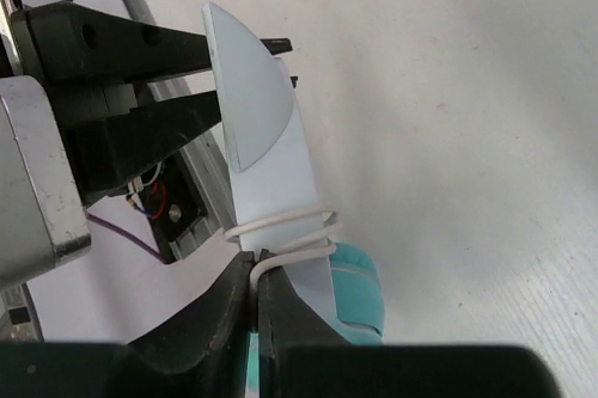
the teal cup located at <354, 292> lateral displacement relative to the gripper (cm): 3.9 right
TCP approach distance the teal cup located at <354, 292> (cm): 1.6
